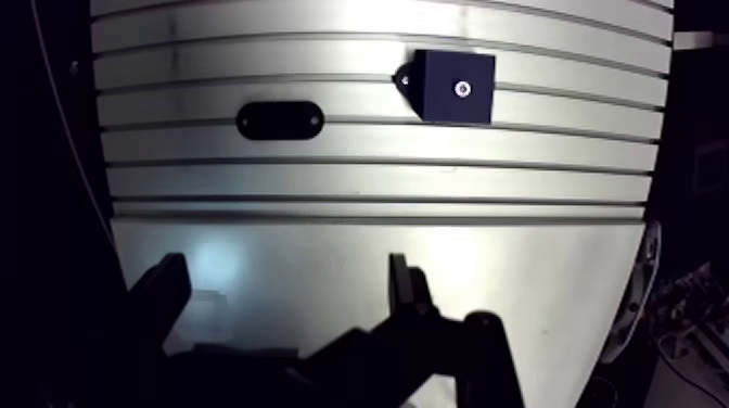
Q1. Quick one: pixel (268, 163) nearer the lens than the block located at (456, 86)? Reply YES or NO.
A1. NO

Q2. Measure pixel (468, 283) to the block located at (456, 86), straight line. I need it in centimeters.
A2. 28.7 cm

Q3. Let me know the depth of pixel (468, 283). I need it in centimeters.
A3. 56.5 cm

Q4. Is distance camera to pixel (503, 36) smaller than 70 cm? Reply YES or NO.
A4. YES

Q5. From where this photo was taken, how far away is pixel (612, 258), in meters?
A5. 0.559 m

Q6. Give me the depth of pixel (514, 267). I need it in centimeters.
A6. 55.8 cm

